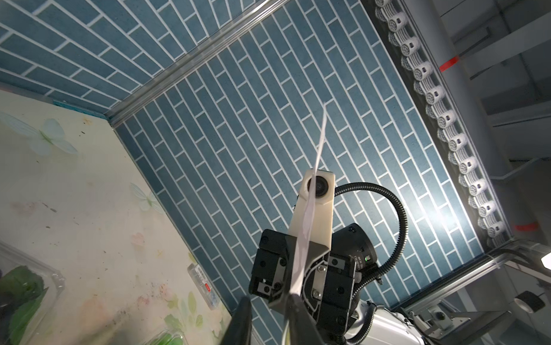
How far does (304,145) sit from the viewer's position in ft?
2.17

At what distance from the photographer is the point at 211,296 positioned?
0.57 metres

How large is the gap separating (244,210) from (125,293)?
14.47 inches

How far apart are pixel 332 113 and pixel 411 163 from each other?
0.30m

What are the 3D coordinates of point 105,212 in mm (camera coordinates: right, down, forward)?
(-358, 79, 409)

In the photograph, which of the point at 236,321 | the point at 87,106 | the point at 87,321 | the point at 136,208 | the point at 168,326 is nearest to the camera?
the point at 236,321

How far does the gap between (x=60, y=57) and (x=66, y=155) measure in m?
0.18

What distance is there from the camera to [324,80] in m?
0.66

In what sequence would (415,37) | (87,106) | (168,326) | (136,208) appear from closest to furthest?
(168,326), (136,208), (87,106), (415,37)

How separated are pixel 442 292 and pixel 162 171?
99.3cm

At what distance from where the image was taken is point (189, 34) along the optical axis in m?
0.56

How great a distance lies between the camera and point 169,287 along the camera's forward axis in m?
0.45

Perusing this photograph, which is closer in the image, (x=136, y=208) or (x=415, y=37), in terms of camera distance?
(x=136, y=208)

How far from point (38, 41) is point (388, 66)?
2.770 ft

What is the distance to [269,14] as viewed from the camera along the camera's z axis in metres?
0.64

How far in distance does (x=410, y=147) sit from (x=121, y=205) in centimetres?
84.2

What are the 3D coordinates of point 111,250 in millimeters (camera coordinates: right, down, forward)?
(-319, 141, 373)

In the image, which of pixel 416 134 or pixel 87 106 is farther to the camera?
pixel 416 134

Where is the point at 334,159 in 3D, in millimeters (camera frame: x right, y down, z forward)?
(192, -38, 665)

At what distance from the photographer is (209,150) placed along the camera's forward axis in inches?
25.76

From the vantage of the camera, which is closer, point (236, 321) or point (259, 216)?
point (236, 321)

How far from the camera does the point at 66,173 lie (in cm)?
37.6

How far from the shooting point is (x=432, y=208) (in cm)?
67.7
